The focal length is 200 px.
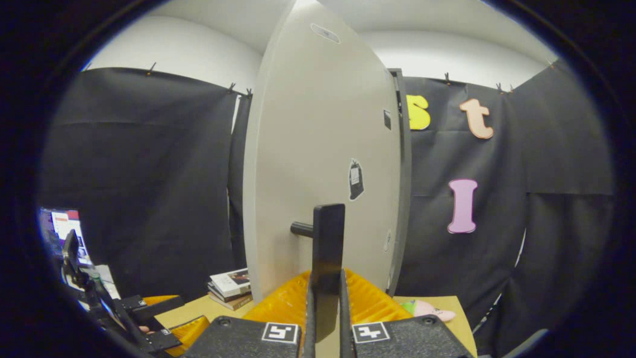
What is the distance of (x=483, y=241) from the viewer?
646 millimetres

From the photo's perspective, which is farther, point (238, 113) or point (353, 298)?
point (238, 113)

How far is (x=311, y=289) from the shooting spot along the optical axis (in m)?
0.099

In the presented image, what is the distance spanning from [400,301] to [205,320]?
90.1cm

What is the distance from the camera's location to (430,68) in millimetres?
844

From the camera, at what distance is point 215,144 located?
3.604 feet

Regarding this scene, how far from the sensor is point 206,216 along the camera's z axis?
99.5 centimetres

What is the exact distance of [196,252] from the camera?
0.956 meters

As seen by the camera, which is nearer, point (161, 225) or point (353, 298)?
point (353, 298)

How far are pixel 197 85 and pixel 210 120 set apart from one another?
296 millimetres

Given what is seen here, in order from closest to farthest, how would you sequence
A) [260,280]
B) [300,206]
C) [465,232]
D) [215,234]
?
[260,280] → [300,206] → [465,232] → [215,234]

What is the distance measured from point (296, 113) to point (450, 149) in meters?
0.908

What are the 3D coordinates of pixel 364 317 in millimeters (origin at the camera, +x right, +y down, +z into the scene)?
(21, 70, 64)

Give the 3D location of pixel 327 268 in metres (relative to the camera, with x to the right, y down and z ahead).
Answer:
(0.006, 0.064, 0.110)

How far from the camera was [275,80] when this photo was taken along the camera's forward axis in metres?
0.125

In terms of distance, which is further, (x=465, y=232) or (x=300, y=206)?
(x=465, y=232)

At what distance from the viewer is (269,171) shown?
12.5 centimetres

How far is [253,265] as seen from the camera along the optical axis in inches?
4.52

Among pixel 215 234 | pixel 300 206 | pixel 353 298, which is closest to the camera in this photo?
pixel 353 298

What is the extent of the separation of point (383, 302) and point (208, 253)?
118.2cm

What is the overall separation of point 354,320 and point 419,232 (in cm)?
88.9

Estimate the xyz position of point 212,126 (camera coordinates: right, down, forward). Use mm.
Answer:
(-672, -393, 1074)

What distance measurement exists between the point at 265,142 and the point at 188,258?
50.91 inches
